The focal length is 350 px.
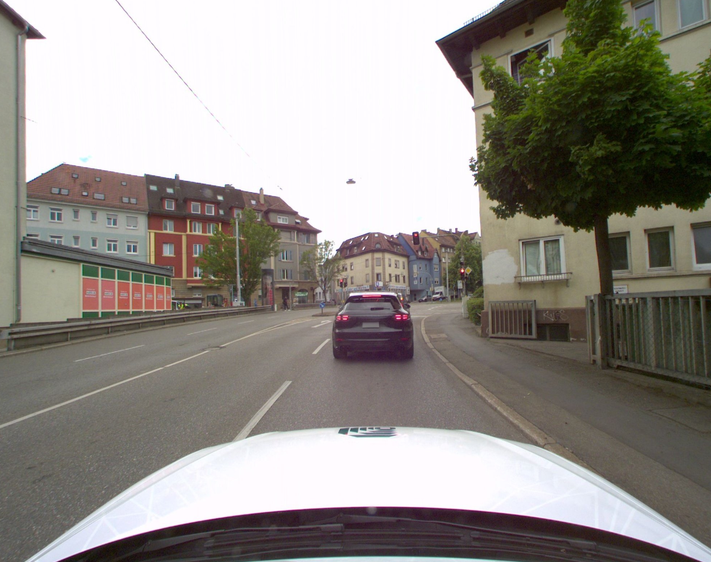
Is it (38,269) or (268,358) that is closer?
(268,358)

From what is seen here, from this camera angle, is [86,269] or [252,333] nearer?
[252,333]

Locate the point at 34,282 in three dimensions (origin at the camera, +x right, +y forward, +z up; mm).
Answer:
(-12841, 14272, -59)

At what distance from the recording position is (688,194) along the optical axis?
497 cm

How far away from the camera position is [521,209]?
687 centimetres

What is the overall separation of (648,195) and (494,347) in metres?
4.79

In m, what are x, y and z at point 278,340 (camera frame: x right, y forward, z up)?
(-2.66, 12.09, -2.06)

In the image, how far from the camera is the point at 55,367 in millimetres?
8654

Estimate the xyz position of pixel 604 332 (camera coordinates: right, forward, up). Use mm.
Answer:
(4104, 5665, -838)

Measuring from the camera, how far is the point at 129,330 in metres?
16.9

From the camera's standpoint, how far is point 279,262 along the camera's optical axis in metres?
59.1

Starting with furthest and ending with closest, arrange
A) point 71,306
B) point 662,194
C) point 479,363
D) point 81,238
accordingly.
point 81,238, point 71,306, point 479,363, point 662,194

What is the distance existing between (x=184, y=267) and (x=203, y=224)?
273 inches

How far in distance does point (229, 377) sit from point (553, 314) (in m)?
8.77

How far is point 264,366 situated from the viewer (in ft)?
25.2

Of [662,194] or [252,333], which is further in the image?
[252,333]

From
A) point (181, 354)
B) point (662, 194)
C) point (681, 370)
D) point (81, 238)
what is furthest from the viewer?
point (81, 238)

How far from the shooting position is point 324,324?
1821cm

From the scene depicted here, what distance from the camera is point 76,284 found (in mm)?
16287

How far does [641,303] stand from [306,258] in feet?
175

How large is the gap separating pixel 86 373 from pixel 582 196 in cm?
1003

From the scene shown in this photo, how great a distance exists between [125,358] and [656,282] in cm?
1393

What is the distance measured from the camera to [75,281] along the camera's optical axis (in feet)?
53.5
